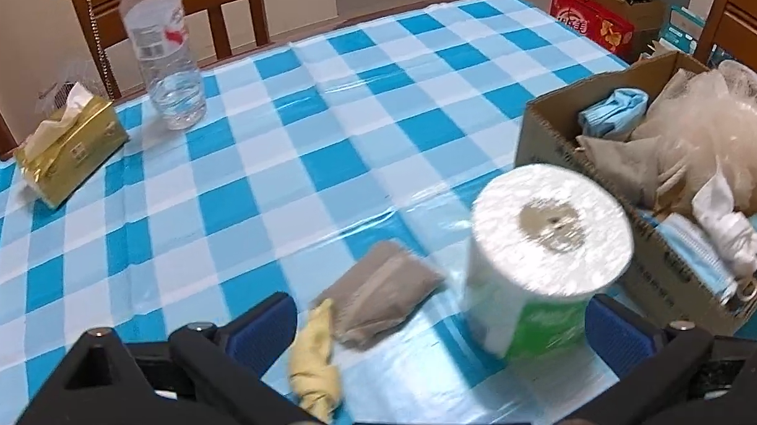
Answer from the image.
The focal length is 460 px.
Suppose the wrist-camera picture is spun 180 degrees. Of the gold tissue pack or the toilet roll, which ends up closer to the image's bottom?
(A) the toilet roll (B) the gold tissue pack
Answer: (B) the gold tissue pack
Suppose a light puff of air blows the toilet roll slightly toward the camera's right. Do the toilet roll and the gold tissue pack end up closer together or further apart?
(A) further apart (B) closer together
Answer: (A) further apart
If a scanner read this picture from top to bottom, which of the toilet roll or the gold tissue pack would get scanned first?
(A) the gold tissue pack (B) the toilet roll
Answer: (A) the gold tissue pack
Would the toilet roll get closer to the centre if the camera's view shifted right?
(A) yes (B) no
Answer: (A) yes
Which side edge of the image is the white cloth at pixel x=725, y=225 not close to, left or right?
(A) right (B) left
Answer: (B) left
